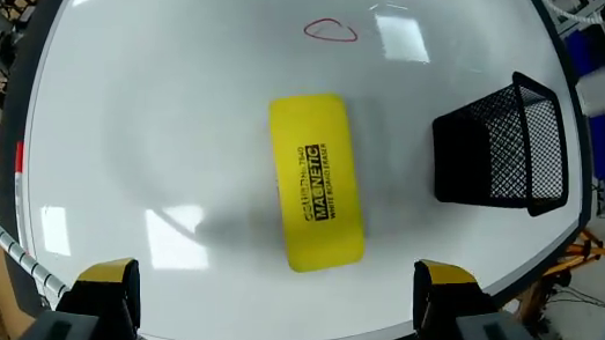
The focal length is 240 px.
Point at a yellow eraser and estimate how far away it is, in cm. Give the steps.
Position in the image: (310, 133)
Opposite edges: (305, 96), (328, 266)
Span in pixels = sqrt((328 - 305)**2 + (266 - 96)**2) = 172 px
Real span ~ 10.8 cm
Distance = focal length * real span / span in pixels = 240 * 10.8 / 172 = 15.1 cm
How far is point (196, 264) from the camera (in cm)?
16.4
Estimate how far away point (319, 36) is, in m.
0.183
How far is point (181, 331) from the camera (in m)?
0.156
